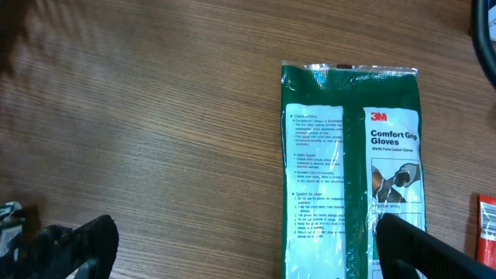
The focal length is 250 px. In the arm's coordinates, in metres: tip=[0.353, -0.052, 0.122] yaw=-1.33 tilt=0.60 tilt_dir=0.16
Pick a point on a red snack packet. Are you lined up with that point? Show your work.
Red snack packet: at (483, 248)
Spot straight below the gripper: (239, 199)
Gap right in the image ≈ 0.224 m
Gap up in the image ≈ -0.045 m
Image right, in the arm's axes = (cos(yaw), sin(yaw)) = (cos(-1.33), sin(-1.33)) = (0.238, -0.971)
Image up, in the arm's axes = (-sin(yaw), cos(yaw)) = (0.971, 0.238)
Move = gap right × image right + gap up × image up = 0.224 × (0.238, -0.971) + (-0.045) × (0.971, 0.238) = (0.010, -0.228) m
Goal = tip + move = (0.353, -0.052) + (0.010, -0.228) = (0.363, -0.280) m
Length of the move = √(0.010² + (-0.228)²) = 0.228 m
Lined up (within 0.02 m)? 0.228 ≥ 0.02, so no
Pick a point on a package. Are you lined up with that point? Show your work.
Package: at (352, 119)
Spot straight below the gripper: (239, 199)
Gap right in the image ≈ 0.102 m
Gap up in the image ≈ 0.072 m
Image right, in the arm's axes = (cos(yaw), sin(yaw)) = (cos(-1.33), sin(-1.33)) = (0.238, -0.971)
Image up, in the arm's axes = (-sin(yaw), cos(yaw)) = (0.971, 0.238)
Move = gap right × image right + gap up × image up = 0.102 × (0.238, -0.971) + 0.072 × (0.971, 0.238) = (0.094, -0.082) m
Goal = tip + move = (0.353, -0.052) + (0.094, -0.082) = (0.447, -0.134) m
Length of the move = √(0.094² + (-0.082)²) = 0.125 m
Lined up (within 0.02 m)? 0.125 ≥ 0.02, so no
